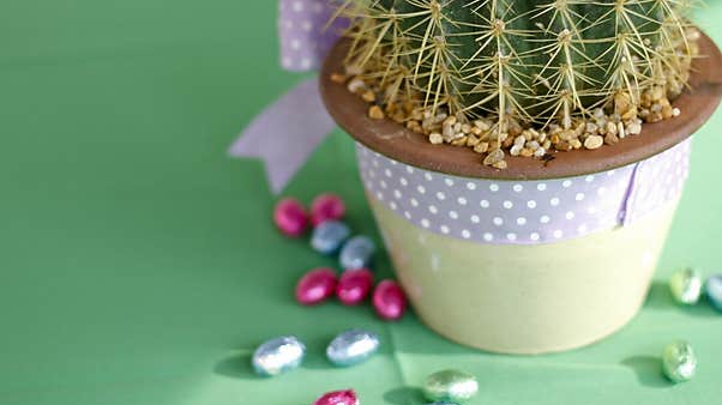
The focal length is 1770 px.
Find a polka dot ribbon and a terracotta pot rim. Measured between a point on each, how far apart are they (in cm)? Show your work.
Polka dot ribbon: at (525, 198), depth ≈ 80.5 cm
Terracotta pot rim: at (527, 168), depth ≈ 78.6 cm
Difference across the image ≈ 1.4 cm
Depth difference = 80.5 − 78.6 = 1.9 cm
Distance = √(difference across the image² + depth difference²) = √(1.4² + 1.9²) = 2.4 cm
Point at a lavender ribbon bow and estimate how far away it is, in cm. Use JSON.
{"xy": [305, 98], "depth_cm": 95.7}
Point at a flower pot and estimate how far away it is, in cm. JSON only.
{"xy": [525, 222], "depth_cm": 81.4}
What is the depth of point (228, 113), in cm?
109.4
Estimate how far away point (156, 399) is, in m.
0.86
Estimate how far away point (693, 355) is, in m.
0.85
